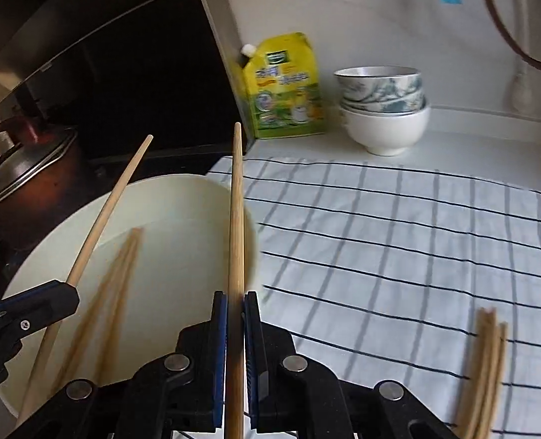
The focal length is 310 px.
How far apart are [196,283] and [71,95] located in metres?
0.584

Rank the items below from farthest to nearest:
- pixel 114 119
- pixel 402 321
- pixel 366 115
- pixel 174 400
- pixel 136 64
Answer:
pixel 114 119
pixel 136 64
pixel 366 115
pixel 402 321
pixel 174 400

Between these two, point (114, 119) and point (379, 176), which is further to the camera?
point (114, 119)

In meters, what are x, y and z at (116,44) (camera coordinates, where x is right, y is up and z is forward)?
(-0.264, 0.322, 0.440)

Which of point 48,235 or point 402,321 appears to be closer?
point 402,321

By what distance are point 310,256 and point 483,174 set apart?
0.277 metres

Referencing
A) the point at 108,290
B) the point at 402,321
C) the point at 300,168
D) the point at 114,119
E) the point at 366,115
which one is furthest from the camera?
the point at 114,119

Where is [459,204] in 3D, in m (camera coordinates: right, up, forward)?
(0.218, 0.019, 0.306)

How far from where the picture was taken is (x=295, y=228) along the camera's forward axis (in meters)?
0.341

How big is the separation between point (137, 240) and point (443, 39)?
0.519 m

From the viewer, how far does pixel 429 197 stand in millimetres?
323

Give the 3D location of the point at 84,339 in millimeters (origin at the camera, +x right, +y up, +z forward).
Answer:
(-179, -117, 244)

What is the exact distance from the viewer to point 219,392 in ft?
0.233

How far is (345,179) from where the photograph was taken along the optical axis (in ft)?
1.232

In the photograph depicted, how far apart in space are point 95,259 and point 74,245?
0.034 metres

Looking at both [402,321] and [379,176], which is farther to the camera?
[379,176]

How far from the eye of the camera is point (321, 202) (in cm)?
36.3

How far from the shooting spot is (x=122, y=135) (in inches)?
23.37

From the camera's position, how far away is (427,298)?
0.787 feet

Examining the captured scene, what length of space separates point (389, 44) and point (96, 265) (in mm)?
517

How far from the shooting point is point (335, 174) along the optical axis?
0.385m

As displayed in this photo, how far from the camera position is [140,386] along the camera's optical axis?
63mm

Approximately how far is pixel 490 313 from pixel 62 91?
840 mm
